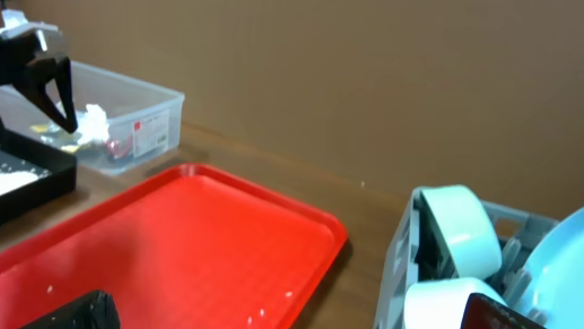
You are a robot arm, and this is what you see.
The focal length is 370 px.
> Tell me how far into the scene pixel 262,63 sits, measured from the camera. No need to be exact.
about 26 in
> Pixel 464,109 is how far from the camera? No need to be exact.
about 22 in
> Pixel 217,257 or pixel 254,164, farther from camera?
pixel 254,164
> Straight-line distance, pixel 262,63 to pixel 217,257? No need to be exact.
about 15 in
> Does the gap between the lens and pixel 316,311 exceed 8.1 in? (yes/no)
yes
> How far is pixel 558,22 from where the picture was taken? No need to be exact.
about 18 in
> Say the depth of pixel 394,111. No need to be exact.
about 23 in
